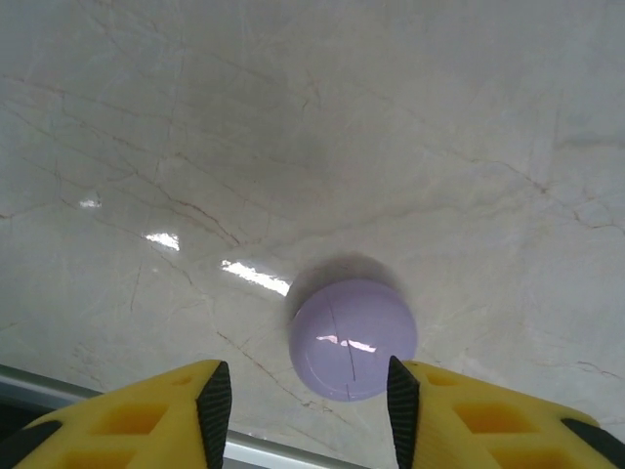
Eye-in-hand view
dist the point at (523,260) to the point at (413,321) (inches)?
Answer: 2.3 in.
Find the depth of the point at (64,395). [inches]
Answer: 5.8 in.
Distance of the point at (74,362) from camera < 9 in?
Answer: Yes.
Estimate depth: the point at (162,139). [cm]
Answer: 12.4 cm.
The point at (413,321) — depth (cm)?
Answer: 14.9 cm.
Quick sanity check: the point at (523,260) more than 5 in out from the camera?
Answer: Yes.
